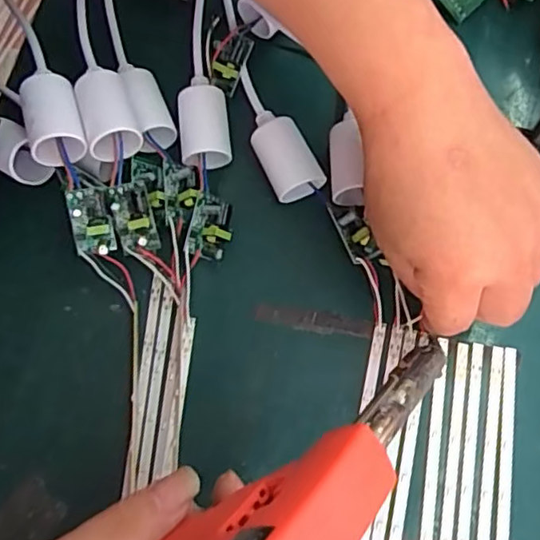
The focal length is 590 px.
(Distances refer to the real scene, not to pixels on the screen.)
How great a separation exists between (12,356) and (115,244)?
0.266ft

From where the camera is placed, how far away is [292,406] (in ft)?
1.05

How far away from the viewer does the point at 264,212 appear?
0.35m

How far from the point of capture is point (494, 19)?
37.1 centimetres

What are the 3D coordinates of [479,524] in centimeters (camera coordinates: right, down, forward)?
(10.7, 12.9, 30.3)

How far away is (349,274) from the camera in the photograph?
33.6 cm

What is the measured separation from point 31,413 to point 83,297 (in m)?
0.07

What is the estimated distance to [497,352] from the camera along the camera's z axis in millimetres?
322

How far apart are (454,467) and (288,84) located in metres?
0.26

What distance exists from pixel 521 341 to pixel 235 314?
160 millimetres

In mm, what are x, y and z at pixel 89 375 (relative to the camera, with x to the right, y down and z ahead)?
(-98, 57, 329)

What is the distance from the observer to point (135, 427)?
31.6 centimetres

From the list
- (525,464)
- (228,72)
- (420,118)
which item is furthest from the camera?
(228,72)

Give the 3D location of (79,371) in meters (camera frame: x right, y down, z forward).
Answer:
(-0.104, 0.055, 0.329)

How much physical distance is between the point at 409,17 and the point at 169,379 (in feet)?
0.71

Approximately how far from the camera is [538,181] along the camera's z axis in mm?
253

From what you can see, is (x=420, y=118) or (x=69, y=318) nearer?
(x=420, y=118)

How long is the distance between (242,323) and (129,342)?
0.207ft

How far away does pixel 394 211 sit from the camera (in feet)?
0.83

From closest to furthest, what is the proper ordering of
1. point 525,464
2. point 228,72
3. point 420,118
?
point 420,118, point 525,464, point 228,72

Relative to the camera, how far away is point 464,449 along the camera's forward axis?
31.3 cm

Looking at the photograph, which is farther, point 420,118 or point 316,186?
point 316,186

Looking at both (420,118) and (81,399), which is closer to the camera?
(420,118)
